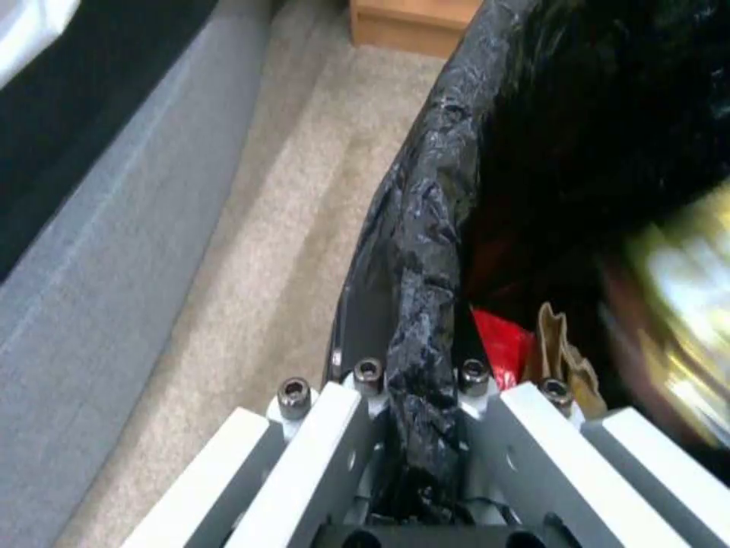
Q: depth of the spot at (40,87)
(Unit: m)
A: Roughly 0.321 metres
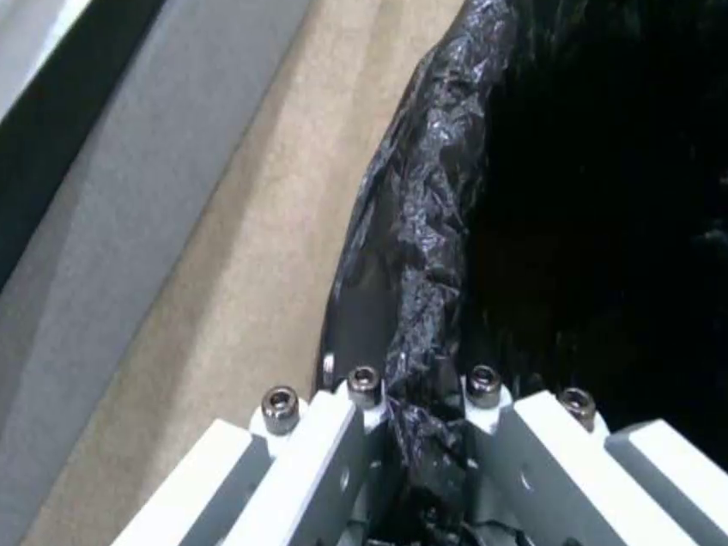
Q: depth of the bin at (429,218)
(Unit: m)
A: Roughly 0.108 metres
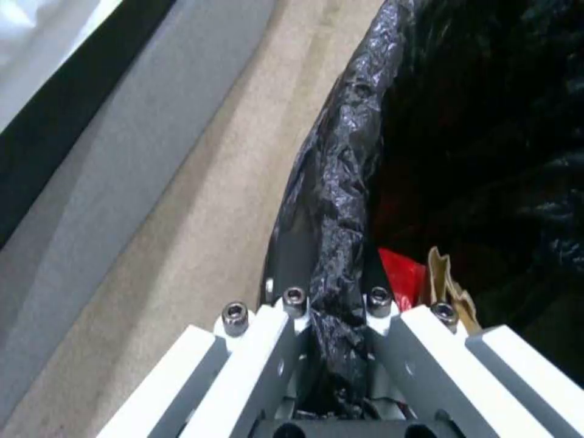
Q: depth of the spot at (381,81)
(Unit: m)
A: Roughly 0.126 metres
